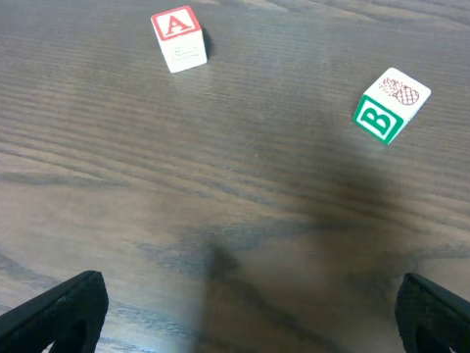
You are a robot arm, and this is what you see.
**Identify whether the cube at (397, 94) is left or right of the gripper in the image. Use a full sentence.**
To reach the cube at (397, 94), the hand has to go right.

**how far till the fingertips are even with the cube at (397, 94)
Use a full sentence.**
Only counting the approach direction, the cube at (397, 94) is forward of the fingertip plane by 12.4 cm.

